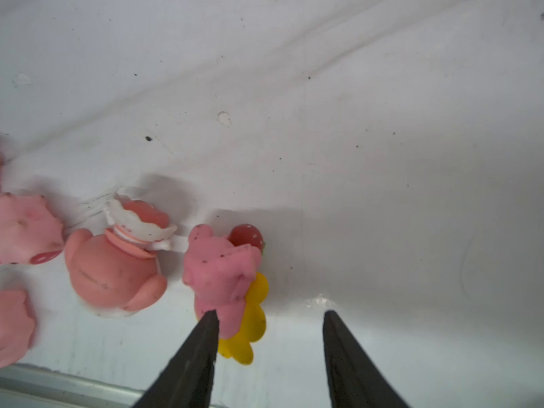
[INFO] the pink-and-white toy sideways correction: Left: 8 cm
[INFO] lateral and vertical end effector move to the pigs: Left: 14 cm / up: 1 cm
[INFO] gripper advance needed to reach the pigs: 4 cm
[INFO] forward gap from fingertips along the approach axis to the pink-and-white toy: 3 cm
